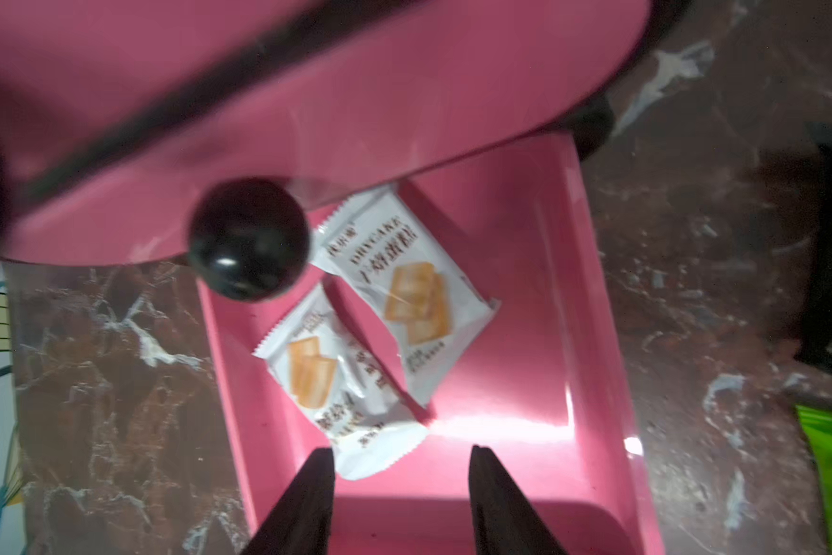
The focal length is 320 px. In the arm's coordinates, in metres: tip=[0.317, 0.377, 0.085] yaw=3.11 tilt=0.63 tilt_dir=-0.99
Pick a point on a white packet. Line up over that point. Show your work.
White packet: at (329, 375)
Where the gripper would land: (452, 399)
Gap right in the picture ≈ -0.053 m
Gap up in the picture ≈ 0.010 m
Picture right, in the arm's axes = (cos(yaw), sin(yaw)) = (cos(3.11), sin(3.11)) = (-1.000, 0.032)
Picture up, in the arm's axes = (-sin(yaw), cos(yaw)) = (-0.032, -1.000)
Move = gap right · picture right + gap up · picture up = -0.053 · (-1.000, 0.032) + 0.010 · (-0.032, -1.000) = (0.053, -0.012) m
New position = tip + move = (0.317, 0.377) + (0.053, -0.012) = (0.370, 0.365) m
Distance to move = √(0.053² + (-0.012)²) = 0.054 m
Lined up before moving (within 0.02 m)? 0.054 ≥ 0.02, so no
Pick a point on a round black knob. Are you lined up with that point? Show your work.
Round black knob: at (250, 226)
Where the gripper would land: (452, 399)
Gap right in the picture ≈ -0.025 m
Gap up in the picture ≈ 0.061 m
Picture right, in the arm's axes = (cos(yaw), sin(yaw)) = (cos(3.11), sin(3.11)) = (-1.000, 0.032)
Picture up, in the arm's axes = (-sin(yaw), cos(yaw)) = (-0.032, -1.000)
Move = gap right · picture right + gap up · picture up = -0.025 · (-1.000, 0.032) + 0.061 · (-0.032, -1.000) = (0.023, -0.062) m
New position = tip + move = (0.317, 0.377) + (0.023, -0.062) = (0.340, 0.315) m
Distance to move = √(0.023² + (-0.062)²) = 0.066 m
Lined up (within 0.02 m)? 0.066 ≥ 0.02, so no
